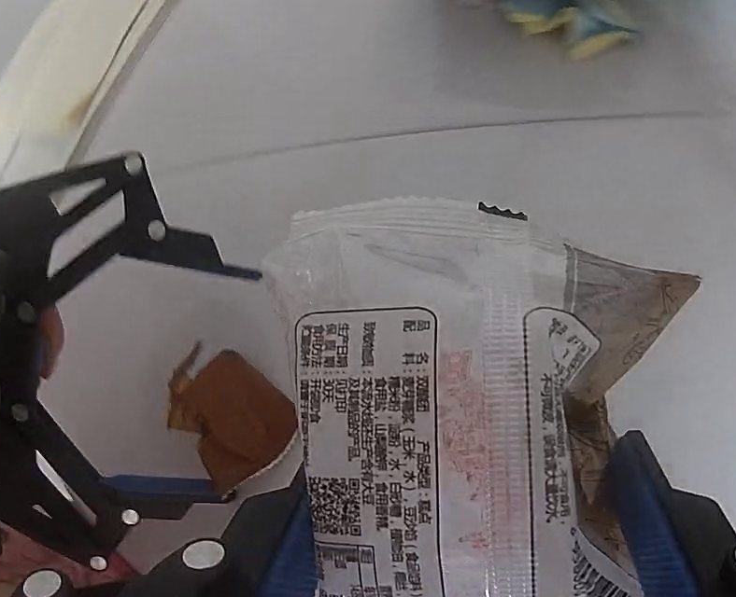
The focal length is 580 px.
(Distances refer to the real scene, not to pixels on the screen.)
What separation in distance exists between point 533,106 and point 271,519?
0.203 metres

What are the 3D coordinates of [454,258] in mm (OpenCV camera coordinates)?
(16, -7, 106)

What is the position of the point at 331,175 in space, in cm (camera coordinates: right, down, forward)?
(-1.9, -5.9, 27.6)

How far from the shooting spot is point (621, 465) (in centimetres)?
9.6

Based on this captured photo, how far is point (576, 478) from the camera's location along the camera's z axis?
9.9 centimetres

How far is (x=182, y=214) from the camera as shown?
32.8 cm

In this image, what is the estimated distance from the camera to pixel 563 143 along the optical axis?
0.219 meters

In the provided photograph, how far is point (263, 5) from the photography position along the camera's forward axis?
0.359 metres

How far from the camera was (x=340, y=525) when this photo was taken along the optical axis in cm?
10.3

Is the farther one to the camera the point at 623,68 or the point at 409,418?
the point at 623,68

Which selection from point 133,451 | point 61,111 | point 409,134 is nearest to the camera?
point 409,134

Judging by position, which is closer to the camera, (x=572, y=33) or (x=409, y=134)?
(x=572, y=33)

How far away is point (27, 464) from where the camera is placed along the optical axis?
0.171 m

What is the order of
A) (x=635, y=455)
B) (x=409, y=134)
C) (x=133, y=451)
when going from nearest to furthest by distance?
(x=635, y=455)
(x=409, y=134)
(x=133, y=451)

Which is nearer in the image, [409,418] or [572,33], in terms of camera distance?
[409,418]

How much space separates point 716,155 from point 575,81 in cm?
7.1

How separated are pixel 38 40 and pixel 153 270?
1.660 feet

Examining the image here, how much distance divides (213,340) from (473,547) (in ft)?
0.703

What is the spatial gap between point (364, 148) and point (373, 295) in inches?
6.97

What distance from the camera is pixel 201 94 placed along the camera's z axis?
1.176 ft

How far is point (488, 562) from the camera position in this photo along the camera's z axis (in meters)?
0.095

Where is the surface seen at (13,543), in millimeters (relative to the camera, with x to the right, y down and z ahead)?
(-143, 92, 179)

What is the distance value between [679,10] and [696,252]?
0.120m
